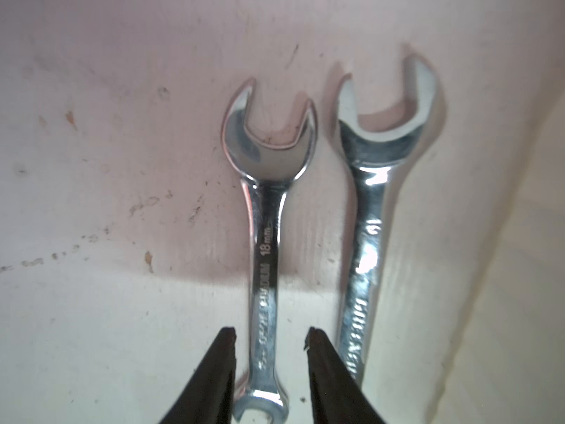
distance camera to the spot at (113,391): 5.6in.
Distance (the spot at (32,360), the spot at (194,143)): 6.5in.
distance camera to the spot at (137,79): 3.3in.
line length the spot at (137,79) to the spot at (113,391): 6.7in.
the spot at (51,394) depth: 5.7in.
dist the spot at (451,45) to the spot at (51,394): 10.5in.
